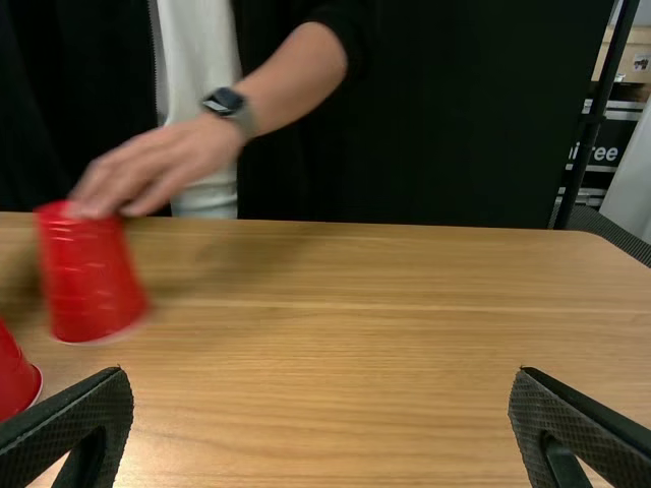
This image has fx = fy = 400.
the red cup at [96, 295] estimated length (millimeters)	117
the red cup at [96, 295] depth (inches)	14.1
